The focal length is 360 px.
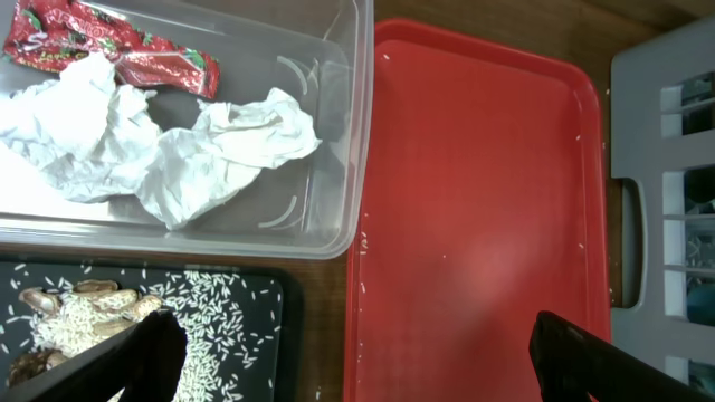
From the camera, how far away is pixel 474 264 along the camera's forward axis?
0.35 meters

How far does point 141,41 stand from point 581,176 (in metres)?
0.45

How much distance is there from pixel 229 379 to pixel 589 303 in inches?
14.70

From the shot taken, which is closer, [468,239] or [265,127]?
[265,127]

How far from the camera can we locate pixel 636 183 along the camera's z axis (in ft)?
1.33

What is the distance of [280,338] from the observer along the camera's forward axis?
288 millimetres

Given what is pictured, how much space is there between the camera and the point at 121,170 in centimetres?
22.0

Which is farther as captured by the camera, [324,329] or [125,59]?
[324,329]

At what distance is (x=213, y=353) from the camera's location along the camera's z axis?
27.0 centimetres

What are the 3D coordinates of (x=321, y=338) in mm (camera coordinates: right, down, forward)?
(-31, 114, 300)

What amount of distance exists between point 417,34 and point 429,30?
0.49 inches

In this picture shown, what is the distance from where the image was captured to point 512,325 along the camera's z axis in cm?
36.1

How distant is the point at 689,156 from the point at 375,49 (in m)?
0.33

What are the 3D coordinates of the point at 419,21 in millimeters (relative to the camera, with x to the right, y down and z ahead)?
(62, -182, 364)

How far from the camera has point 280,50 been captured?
307mm

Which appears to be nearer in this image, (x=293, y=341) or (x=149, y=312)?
(x=149, y=312)

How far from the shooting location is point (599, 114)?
41.7 cm
